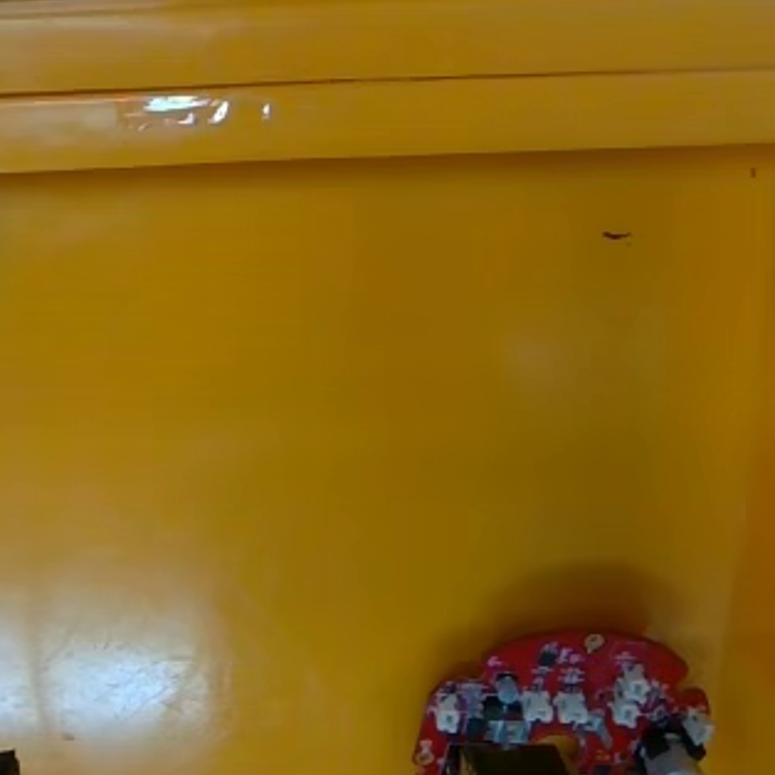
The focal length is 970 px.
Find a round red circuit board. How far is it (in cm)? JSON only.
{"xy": [605, 699], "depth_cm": 30.0}
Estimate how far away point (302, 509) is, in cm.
29.3
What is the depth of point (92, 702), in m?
0.31
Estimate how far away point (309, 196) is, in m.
0.27
